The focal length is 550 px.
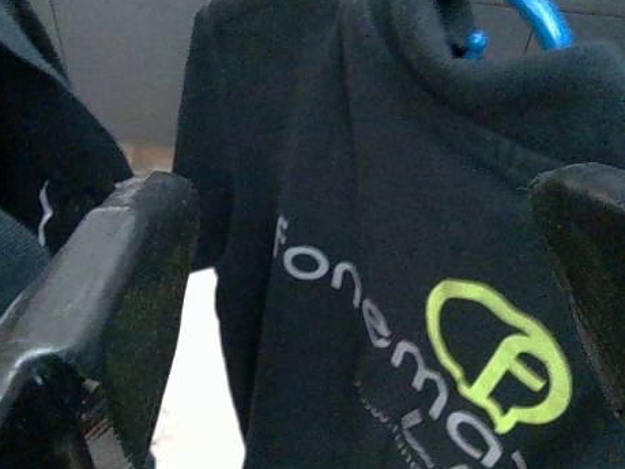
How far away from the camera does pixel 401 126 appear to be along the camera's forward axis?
0.691ft

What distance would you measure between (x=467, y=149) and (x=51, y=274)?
155mm

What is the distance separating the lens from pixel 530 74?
0.518 feet

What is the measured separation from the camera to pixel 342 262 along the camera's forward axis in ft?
1.039

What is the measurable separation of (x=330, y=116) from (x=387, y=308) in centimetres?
10.3

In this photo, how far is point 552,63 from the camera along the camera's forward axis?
0.154 m

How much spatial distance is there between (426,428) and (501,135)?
7.02 inches

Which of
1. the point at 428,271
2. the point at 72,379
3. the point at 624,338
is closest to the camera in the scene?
the point at 72,379

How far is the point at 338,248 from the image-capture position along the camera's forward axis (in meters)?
0.313

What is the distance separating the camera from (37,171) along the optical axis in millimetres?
324

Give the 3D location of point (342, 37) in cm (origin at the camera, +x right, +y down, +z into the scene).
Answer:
(1.2, -8.2, 22.6)

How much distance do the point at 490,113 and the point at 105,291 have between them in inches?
5.70

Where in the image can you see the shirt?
[395, 239]

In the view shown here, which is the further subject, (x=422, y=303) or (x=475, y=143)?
(x=422, y=303)

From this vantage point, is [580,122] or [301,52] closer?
[580,122]

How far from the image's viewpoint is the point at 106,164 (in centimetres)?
33.7

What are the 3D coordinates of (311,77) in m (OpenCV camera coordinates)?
(-0.001, -0.075, 0.257)

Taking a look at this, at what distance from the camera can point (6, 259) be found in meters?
0.199
